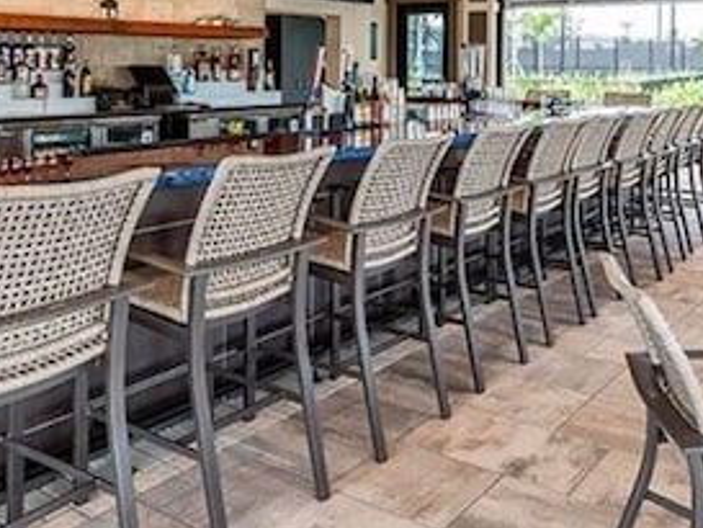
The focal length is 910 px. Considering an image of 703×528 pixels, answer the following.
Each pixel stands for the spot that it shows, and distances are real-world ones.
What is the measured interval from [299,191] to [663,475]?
1.53 meters

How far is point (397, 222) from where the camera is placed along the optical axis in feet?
10.7

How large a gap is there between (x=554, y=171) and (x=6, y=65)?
3.77 m

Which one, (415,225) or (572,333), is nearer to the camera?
(415,225)

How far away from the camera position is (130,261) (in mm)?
2775

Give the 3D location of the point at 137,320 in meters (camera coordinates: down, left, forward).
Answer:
(0.16, 0.63, 2.67)

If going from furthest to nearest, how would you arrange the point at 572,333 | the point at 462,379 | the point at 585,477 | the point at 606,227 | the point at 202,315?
the point at 606,227, the point at 572,333, the point at 462,379, the point at 585,477, the point at 202,315

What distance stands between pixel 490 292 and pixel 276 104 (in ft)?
12.3

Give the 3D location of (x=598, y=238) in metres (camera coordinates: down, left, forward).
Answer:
(-0.21, -1.86, 6.94)

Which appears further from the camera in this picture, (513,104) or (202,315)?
(513,104)

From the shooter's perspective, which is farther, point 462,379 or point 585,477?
point 462,379

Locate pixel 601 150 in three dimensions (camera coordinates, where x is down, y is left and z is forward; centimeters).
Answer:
(-66, -143, 520)

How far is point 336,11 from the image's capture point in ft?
31.7

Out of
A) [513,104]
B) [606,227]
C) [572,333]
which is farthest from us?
[513,104]

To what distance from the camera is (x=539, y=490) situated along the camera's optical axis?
2998 millimetres

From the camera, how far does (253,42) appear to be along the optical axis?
8.35m

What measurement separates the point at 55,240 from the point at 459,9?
11994 mm

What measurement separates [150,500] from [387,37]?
11815 millimetres

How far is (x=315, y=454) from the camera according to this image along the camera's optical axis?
9.41 ft

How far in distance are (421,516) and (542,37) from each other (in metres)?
11.2

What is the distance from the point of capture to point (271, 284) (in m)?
2.85

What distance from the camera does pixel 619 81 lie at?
1252cm

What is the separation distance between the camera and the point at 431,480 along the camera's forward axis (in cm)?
304
